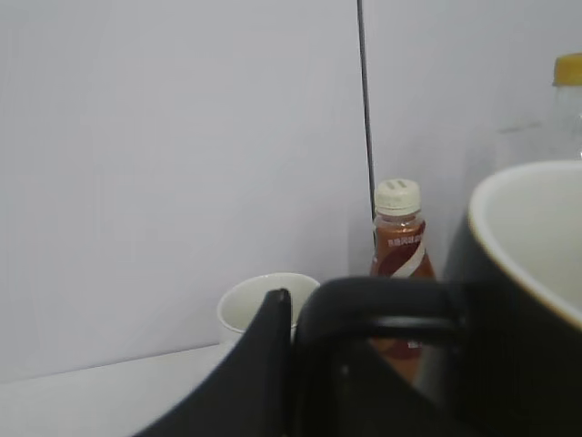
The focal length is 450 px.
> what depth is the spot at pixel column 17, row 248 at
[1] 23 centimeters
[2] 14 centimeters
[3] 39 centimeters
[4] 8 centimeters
[3] 39 centimeters
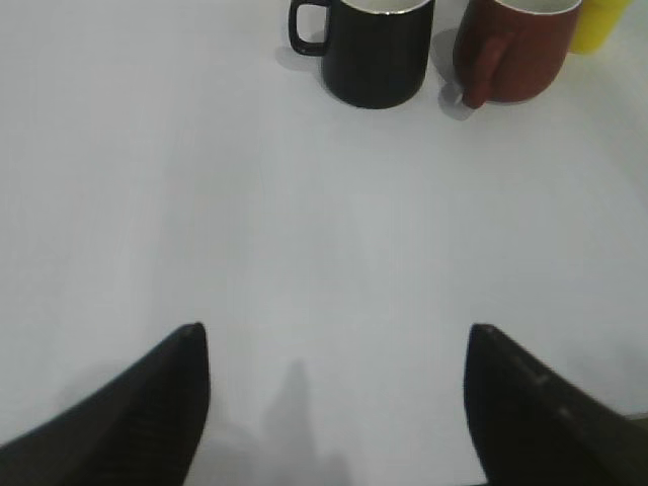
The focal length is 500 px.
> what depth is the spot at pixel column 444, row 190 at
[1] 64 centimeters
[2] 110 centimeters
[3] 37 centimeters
[3] 37 centimeters
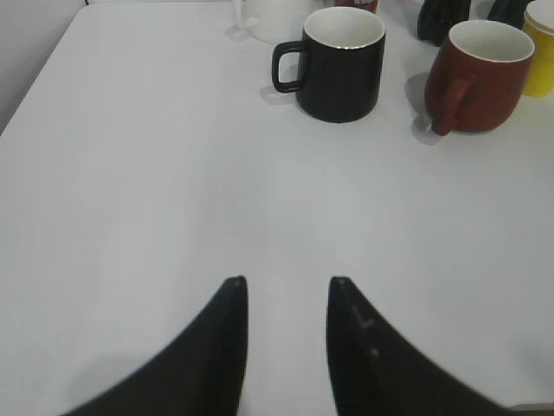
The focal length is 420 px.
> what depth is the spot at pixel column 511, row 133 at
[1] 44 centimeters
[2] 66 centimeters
[1] 44 centimeters
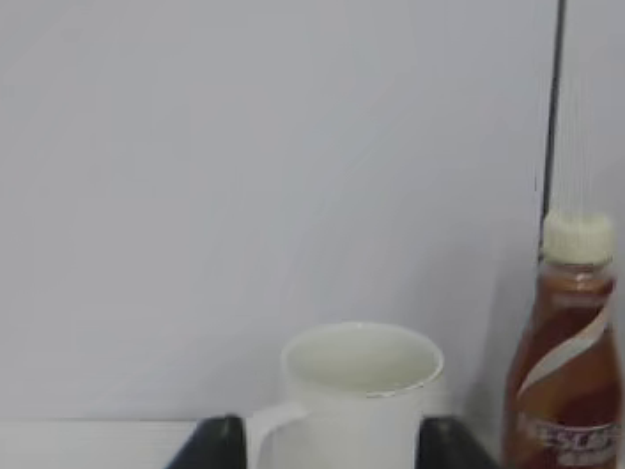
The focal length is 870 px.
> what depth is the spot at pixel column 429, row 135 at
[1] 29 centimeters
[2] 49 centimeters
[2] 49 centimeters
